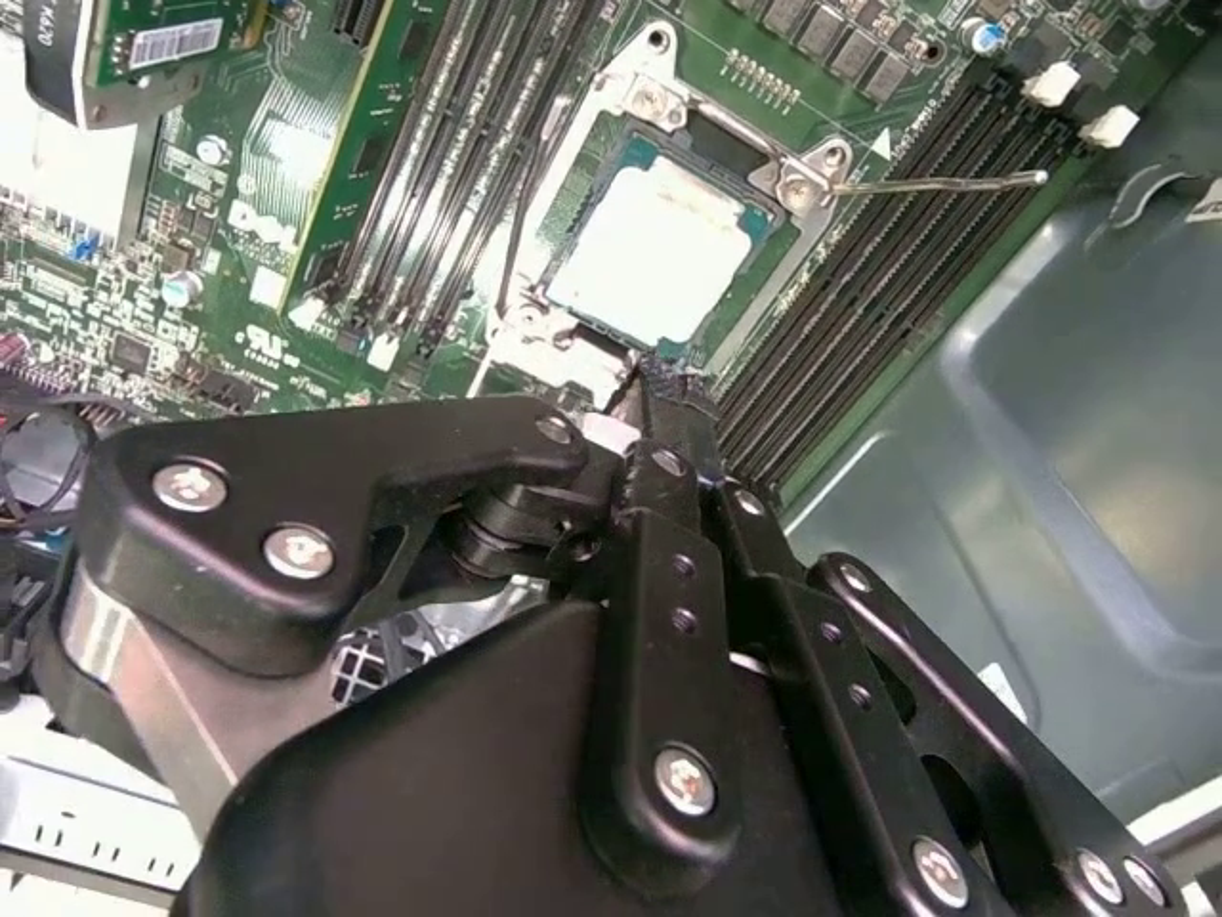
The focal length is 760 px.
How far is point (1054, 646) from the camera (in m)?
0.16
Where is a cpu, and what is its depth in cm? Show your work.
Location: (659, 251)
Opposite edges: (613, 326), (701, 182)
Size in pixels = sqrt((701 - 613)^2 + (326 - 182)^2) = 169 px
Real size ≈ 4.7 cm
Distance from the camera = focal length * real size / size in pixels = 760 * 4.7 / 169 = 21.1 cm
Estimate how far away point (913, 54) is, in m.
0.19
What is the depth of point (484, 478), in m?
0.10
